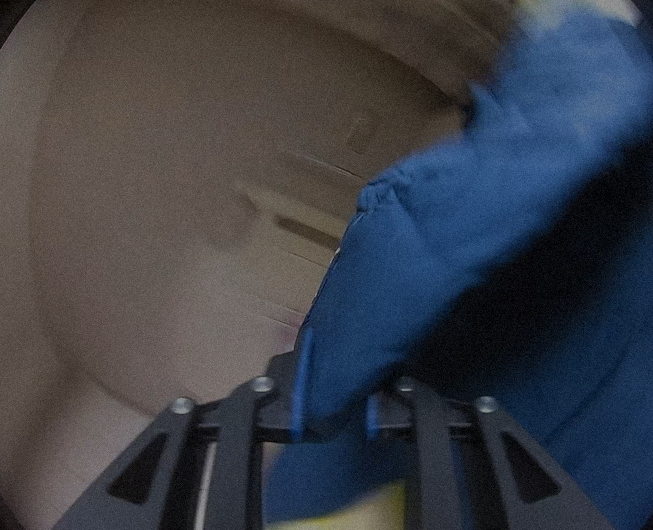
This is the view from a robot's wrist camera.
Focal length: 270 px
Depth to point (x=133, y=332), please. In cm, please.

121.1

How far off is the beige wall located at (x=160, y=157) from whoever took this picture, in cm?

92.6

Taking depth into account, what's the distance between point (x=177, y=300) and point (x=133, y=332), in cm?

44.5

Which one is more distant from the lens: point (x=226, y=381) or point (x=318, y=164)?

point (x=226, y=381)

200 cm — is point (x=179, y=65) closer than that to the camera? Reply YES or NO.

YES

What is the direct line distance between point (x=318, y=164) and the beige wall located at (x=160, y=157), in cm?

68.9

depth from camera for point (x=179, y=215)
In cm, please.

102.3

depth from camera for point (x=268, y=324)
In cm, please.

121.6

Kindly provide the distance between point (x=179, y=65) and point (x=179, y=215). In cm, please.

67.7

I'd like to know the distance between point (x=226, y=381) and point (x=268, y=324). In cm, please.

50.4

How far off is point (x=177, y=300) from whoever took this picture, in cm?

115.1

